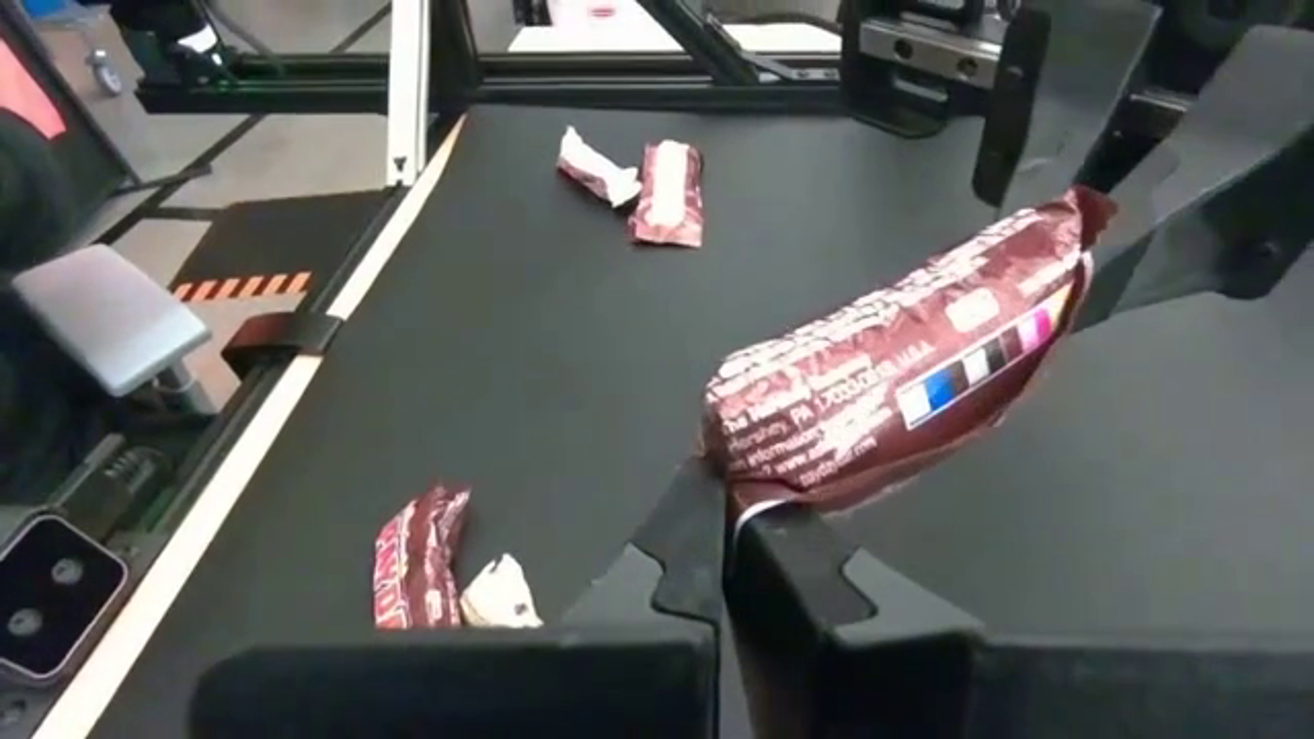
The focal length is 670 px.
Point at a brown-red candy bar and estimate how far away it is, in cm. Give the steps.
Pixel: (846, 403)
Edge pixels: (889, 287), (965, 440)
Span in the image = sqrt((965 - 889)^2 + (440 - 287)^2) = 171 px
True span: about 2.7 cm
Distance = focal length * true span / span in the image = 670 * 2.7 / 171 = 10.6 cm
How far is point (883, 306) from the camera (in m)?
0.107
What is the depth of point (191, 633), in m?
0.243
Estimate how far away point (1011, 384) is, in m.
0.110
